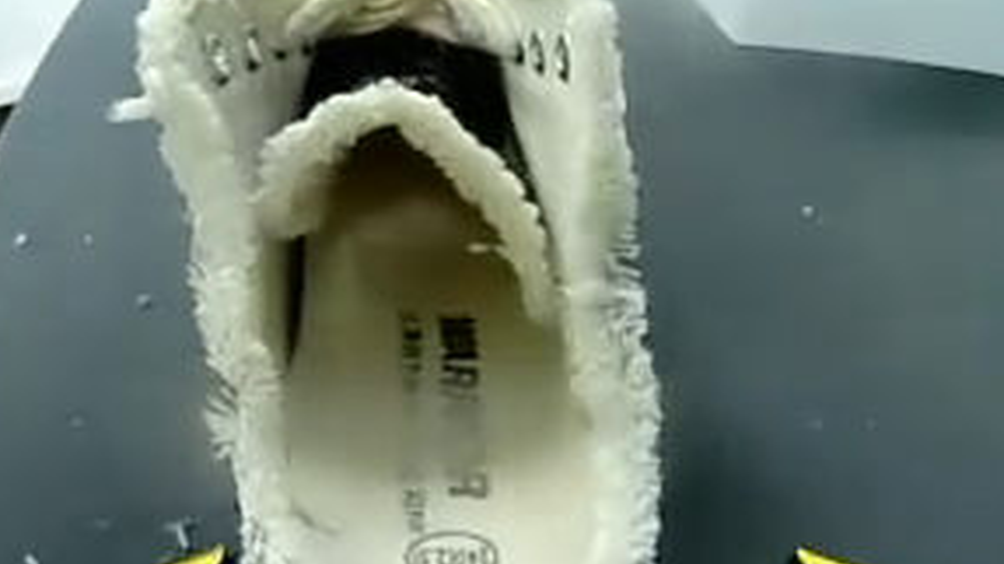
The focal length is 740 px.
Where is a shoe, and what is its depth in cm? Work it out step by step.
Position in the image: (418, 127)
Opposite edges: (227, 402), (641, 317)
Size in the image = sqrt((641 - 227)^2 + (402 - 317)^2) = 423 px
Real size ≈ 7.2 cm
Depth = focal length * real size / size in the image = 740 * 7.2 / 423 = 12.6 cm
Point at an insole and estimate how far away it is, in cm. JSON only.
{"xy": [439, 474], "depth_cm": 14.6}
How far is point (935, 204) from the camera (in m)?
0.279
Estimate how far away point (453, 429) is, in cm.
15.4
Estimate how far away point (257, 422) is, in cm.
11.4
